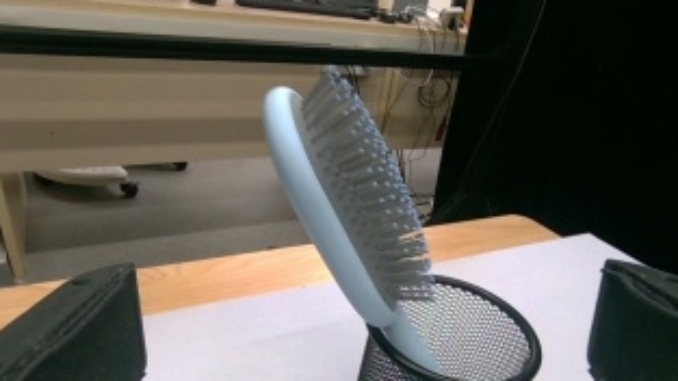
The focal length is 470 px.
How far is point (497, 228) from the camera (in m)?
0.607
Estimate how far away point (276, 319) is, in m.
0.378
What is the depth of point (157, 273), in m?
0.443
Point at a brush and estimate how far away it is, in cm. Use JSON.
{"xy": [336, 167], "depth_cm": 18.1}
